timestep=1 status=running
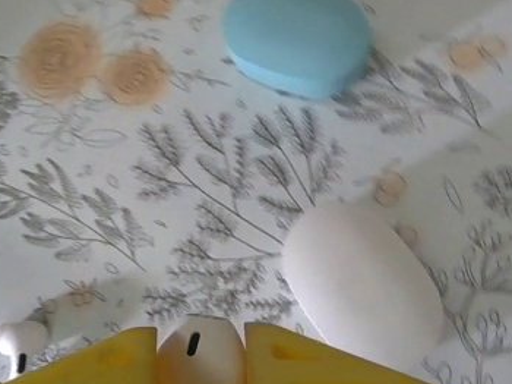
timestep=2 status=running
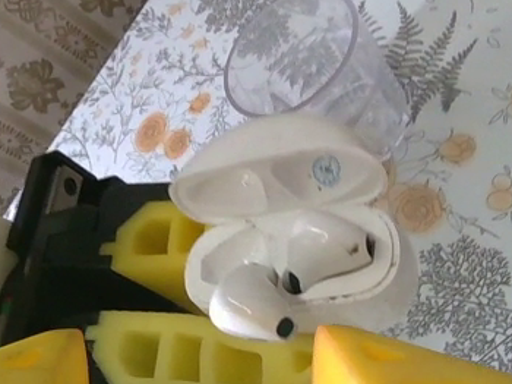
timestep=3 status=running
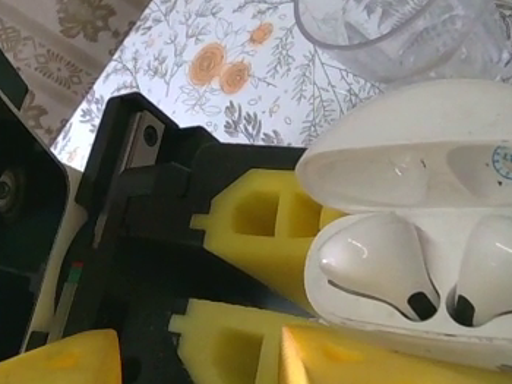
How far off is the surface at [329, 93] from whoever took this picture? Approximately 370 mm.
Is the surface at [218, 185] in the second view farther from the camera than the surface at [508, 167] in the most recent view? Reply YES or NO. YES.
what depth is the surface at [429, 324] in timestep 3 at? Approximately 92 mm.
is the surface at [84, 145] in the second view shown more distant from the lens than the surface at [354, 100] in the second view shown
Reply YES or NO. YES.
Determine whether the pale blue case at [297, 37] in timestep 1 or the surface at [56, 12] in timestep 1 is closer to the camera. The pale blue case at [297, 37] in timestep 1.
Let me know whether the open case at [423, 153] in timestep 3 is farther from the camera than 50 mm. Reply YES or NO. YES.
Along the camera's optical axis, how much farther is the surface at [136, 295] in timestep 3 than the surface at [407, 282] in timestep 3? Approximately 33 mm.
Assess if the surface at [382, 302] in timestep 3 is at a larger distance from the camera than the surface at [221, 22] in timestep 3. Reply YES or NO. NO.
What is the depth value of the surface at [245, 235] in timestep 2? Approximately 129 mm.
